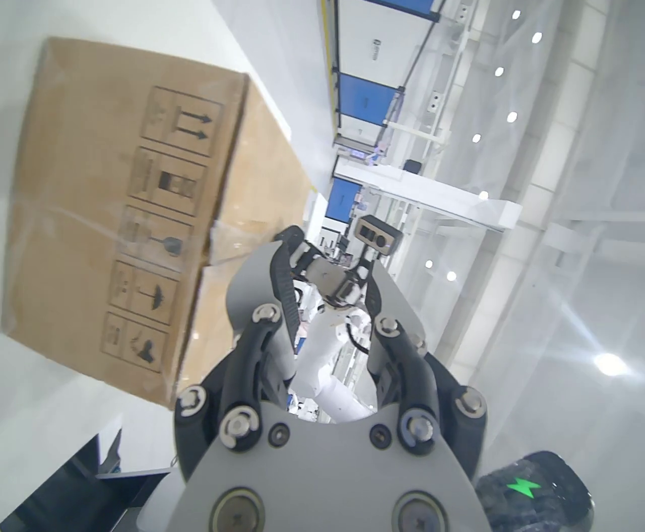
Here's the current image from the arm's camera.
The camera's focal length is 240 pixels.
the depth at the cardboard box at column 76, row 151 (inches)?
Estimated at 5.7 inches.

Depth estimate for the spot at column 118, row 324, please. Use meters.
0.159 meters.

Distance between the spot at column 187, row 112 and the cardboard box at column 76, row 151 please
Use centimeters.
Somewhere around 8.2 centimeters.

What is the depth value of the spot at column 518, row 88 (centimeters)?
The camera is 440.2 centimeters from the spot at column 518, row 88.

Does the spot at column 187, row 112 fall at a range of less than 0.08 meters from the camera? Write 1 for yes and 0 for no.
0

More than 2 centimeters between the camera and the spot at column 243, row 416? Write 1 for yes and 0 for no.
1

